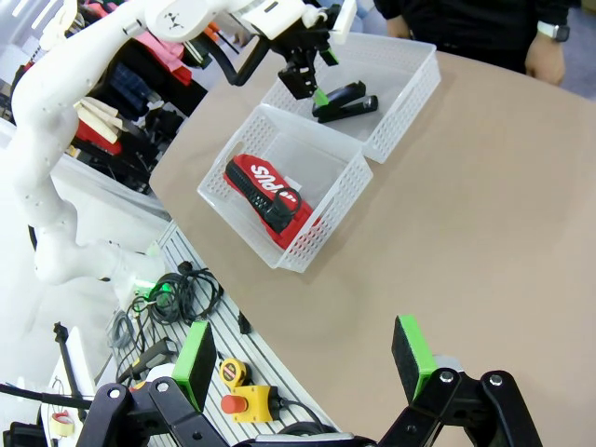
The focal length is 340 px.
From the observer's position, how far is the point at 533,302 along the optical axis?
12.86 inches

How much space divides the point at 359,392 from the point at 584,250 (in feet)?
1.118

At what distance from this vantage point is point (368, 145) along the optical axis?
1.522ft

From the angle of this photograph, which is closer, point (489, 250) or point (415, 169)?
point (489, 250)

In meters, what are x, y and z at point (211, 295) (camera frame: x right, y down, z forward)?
(-0.218, 0.165, 0.823)

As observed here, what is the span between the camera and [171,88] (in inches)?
68.07

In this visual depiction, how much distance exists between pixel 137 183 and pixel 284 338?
2.632 metres

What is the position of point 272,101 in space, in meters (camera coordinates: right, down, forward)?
(-0.053, -0.258, 0.648)

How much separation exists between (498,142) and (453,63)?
19.2 centimetres

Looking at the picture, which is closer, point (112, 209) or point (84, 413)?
point (84, 413)

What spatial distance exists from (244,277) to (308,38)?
0.408 m

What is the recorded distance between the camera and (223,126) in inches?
32.66

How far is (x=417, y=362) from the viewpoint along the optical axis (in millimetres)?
99

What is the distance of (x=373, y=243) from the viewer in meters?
0.479

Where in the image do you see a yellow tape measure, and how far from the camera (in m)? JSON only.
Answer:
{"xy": [233, 372], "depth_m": 0.649}

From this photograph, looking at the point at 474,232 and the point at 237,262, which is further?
the point at 237,262

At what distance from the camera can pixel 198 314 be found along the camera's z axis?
820 millimetres

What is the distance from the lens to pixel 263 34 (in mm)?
388
